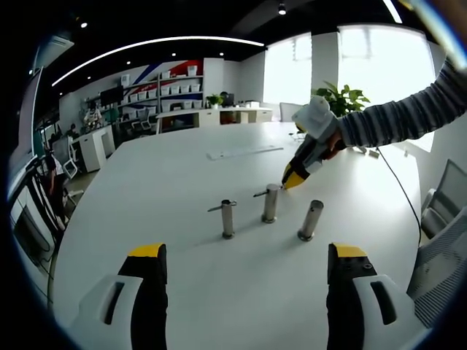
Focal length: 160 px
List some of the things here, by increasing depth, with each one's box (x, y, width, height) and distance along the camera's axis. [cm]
- green potted plant: [312, 81, 58, 36]; 62.2 cm
- white cabinet: [195, 109, 25, 18]; 267.9 cm
- green potted plant: [207, 94, 16, 15]; 296.3 cm
- white storage bin: [138, 91, 9, 10]; 356.9 cm
- white storage bin: [147, 88, 10, 10]; 370.1 cm
- white storage bin: [161, 87, 8, 9]; 381.3 cm
- white storage bin: [188, 66, 10, 11]; 393.2 cm
- white storage bin: [190, 84, 11, 8]; 422.1 cm
- white storage bin: [183, 101, 9, 8]; 433.1 cm
- white storage bin: [193, 101, 9, 8]; 446.2 cm

